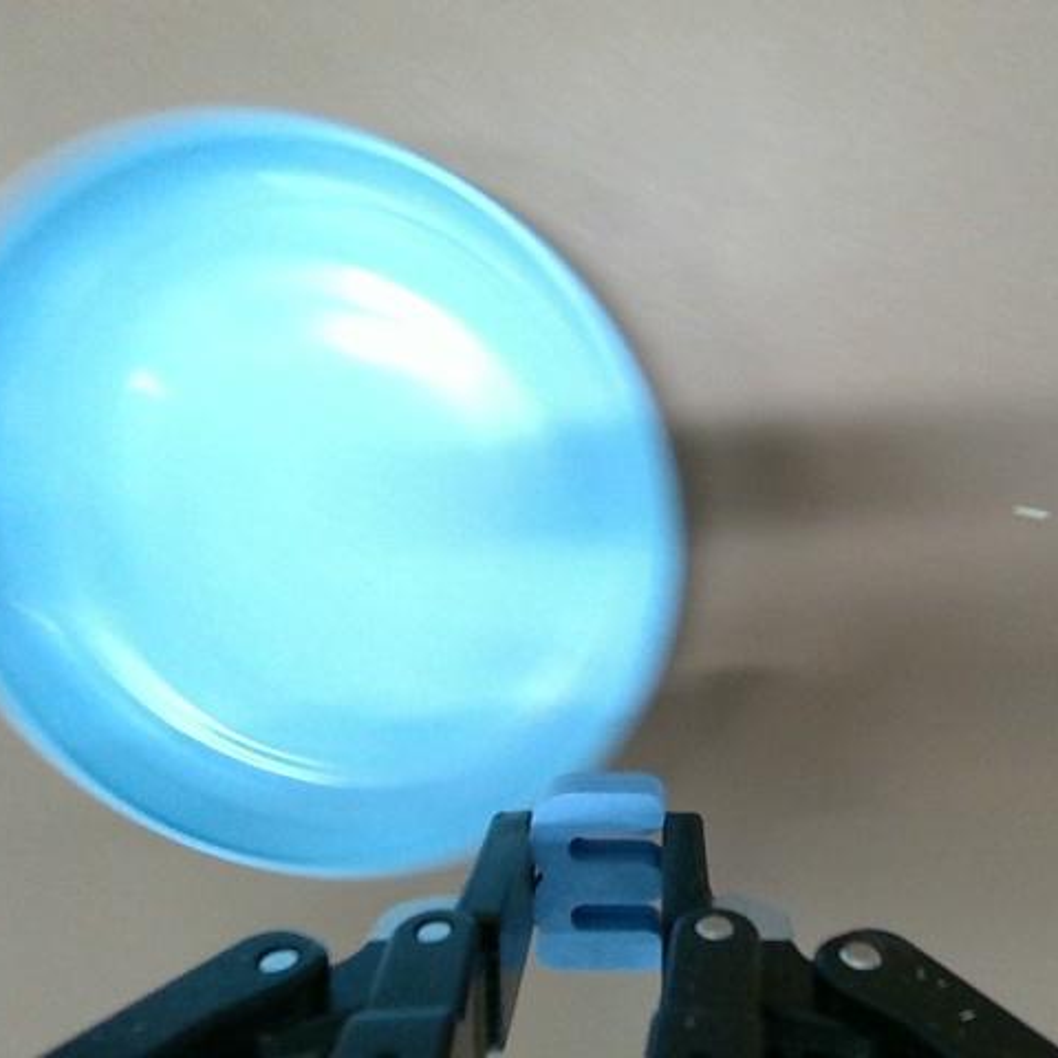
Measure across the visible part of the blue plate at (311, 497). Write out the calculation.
True size ≈ 19.8 cm
Edges: (309, 120), (309, 873)
Size in pixels = 873 - 120 = 753 px
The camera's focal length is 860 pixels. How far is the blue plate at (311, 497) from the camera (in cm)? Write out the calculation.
Distance = focal length * true size / size in pixels = 860 * 19.8 / 753 = 22.6 cm
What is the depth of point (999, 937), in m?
0.26
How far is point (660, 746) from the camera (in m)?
0.25
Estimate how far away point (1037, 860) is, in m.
0.25
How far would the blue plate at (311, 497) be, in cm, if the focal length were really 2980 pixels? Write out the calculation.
Distance = focal length * true size / size in pixels = 2980 * 19.8 / 753 = 78.4 cm
